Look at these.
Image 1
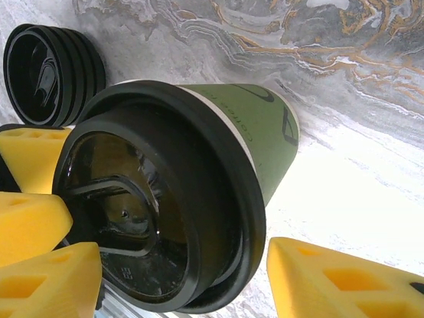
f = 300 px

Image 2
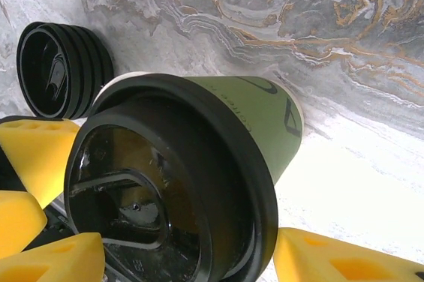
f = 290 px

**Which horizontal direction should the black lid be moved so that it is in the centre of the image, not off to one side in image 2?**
right

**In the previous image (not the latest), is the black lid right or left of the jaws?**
left

